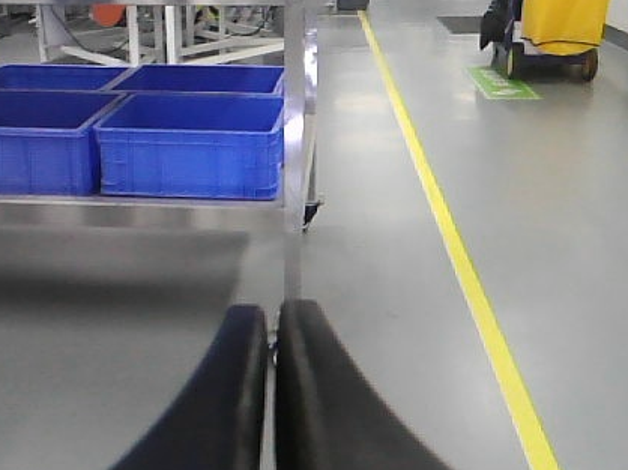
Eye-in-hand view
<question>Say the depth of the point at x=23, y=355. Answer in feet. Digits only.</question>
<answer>5.8</answer>
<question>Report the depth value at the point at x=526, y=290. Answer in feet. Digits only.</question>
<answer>6.9</answer>
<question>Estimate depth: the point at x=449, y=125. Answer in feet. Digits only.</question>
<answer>11.4</answer>
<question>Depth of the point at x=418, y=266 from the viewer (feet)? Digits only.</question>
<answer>7.3</answer>
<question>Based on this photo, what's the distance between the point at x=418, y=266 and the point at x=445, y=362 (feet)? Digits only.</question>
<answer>1.5</answer>
